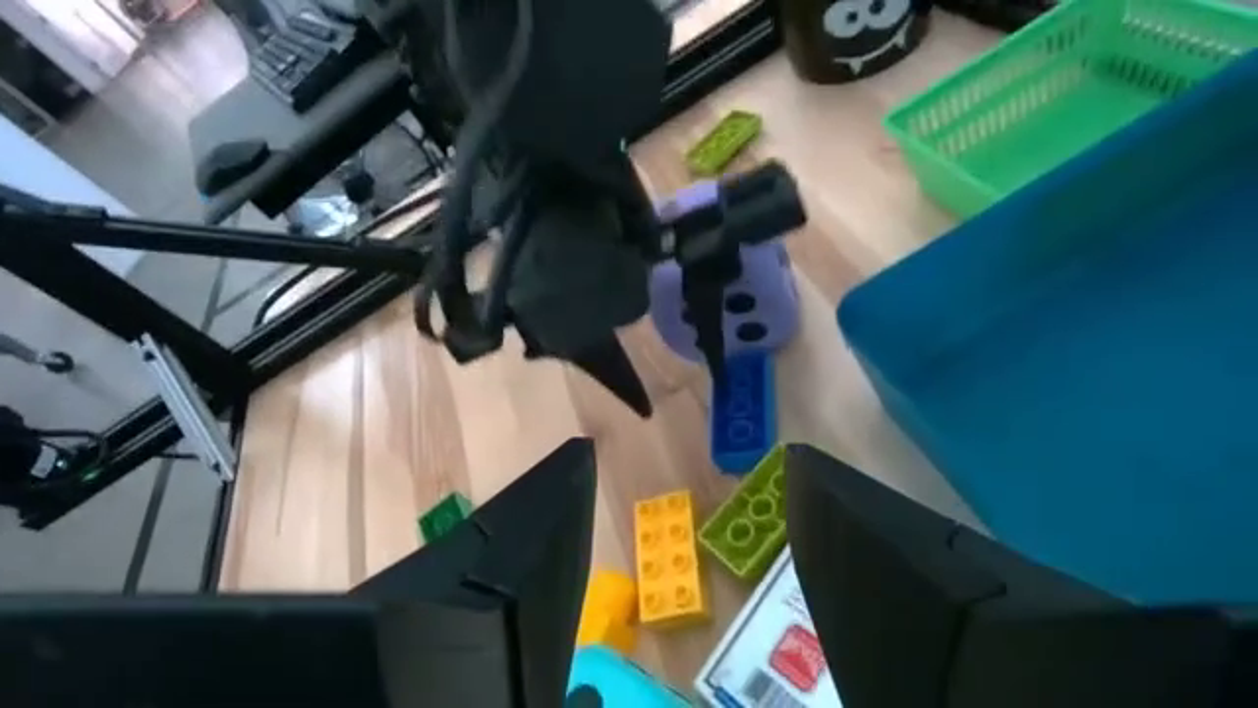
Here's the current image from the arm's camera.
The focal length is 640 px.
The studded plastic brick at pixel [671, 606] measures 3.0 centimetres across.
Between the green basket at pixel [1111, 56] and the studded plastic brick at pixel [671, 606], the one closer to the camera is the studded plastic brick.
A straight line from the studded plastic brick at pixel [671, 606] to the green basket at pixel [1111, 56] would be 41.0 centimetres long.
